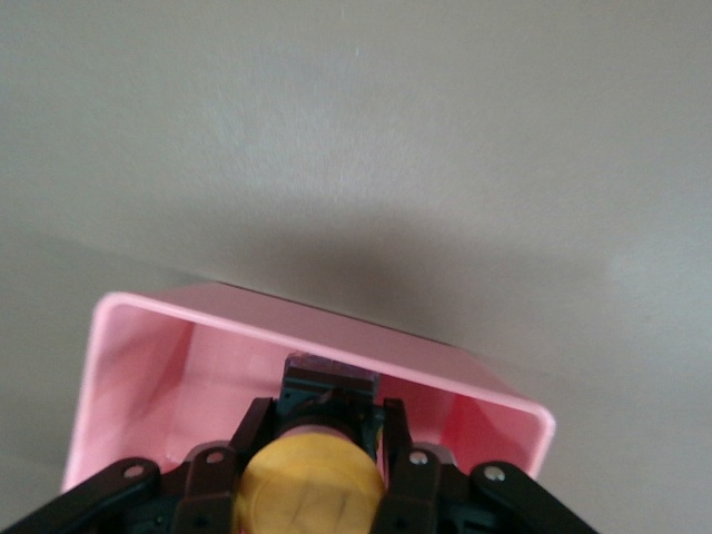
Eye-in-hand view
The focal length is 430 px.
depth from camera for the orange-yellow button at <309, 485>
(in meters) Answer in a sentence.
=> The camera is separated from the orange-yellow button at <309, 485> by 0.111 meters.
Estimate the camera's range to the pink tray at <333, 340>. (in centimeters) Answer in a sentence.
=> The pink tray at <333, 340> lies at roughly 14.3 centimeters from the camera.
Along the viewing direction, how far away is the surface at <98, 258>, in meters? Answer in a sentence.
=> The distance from the camera to the surface at <98, 258> is 0.195 meters.
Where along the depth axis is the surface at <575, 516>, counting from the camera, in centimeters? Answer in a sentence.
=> In this image, the depth of the surface at <575, 516> is roughly 9.4 centimeters.
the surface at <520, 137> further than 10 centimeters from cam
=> yes
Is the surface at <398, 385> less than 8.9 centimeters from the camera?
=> no
